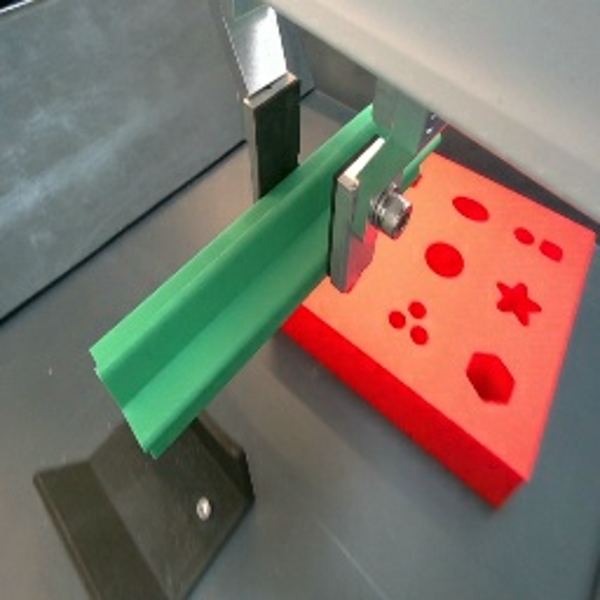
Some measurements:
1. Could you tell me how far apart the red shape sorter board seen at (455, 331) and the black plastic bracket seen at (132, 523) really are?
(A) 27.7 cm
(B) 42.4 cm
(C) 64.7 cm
(A)
